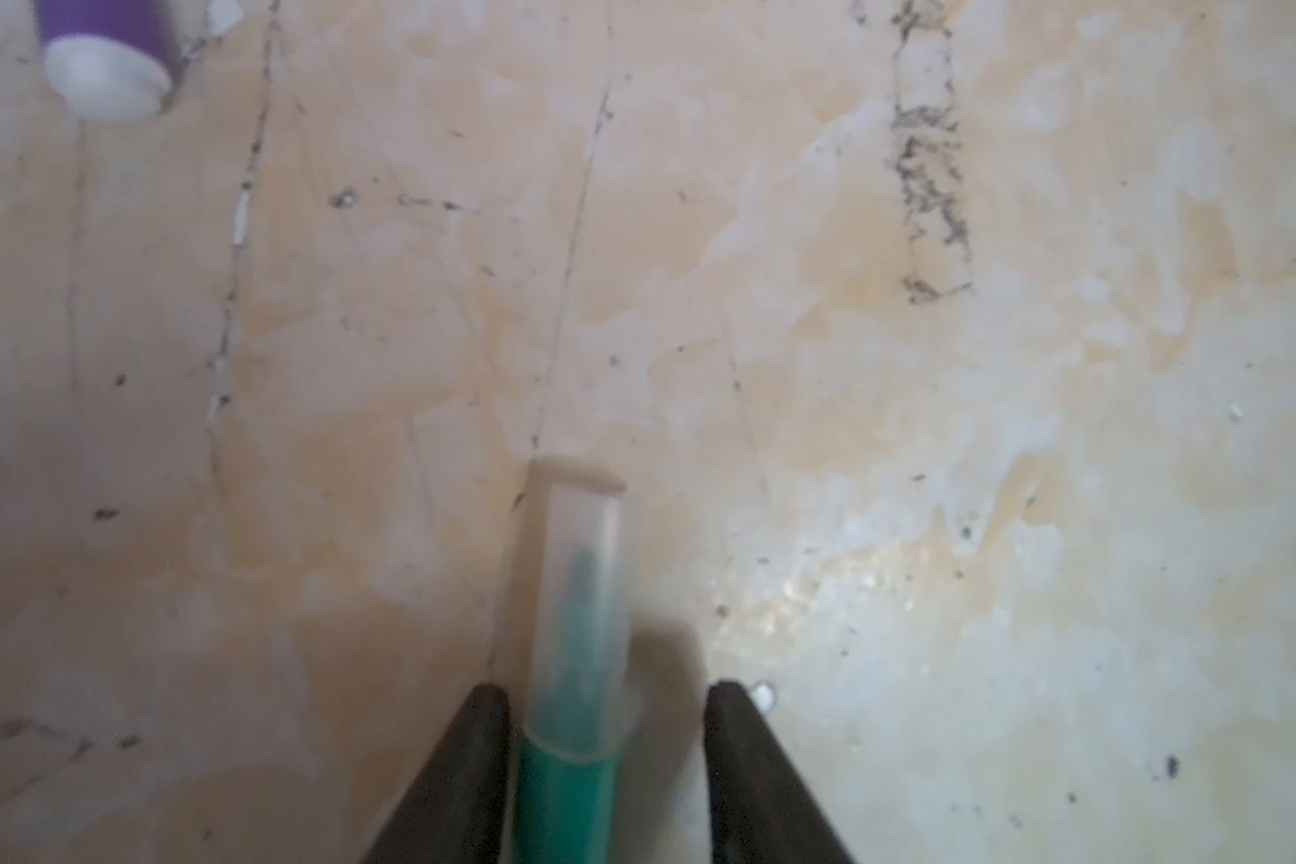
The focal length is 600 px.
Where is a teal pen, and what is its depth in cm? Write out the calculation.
Position in the image: (580, 716)
Edge pixels: (528, 701), (639, 713)
Span in the image = sqrt((639 - 528)^2 + (713 - 701)^2) = 112 px
Real span ≈ 1.9 cm
Distance = focal length * real span / span in the image = 600 * 1.9 / 112 = 10.2 cm
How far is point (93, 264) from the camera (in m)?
0.10
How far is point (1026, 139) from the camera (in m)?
0.12
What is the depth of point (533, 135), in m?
0.10
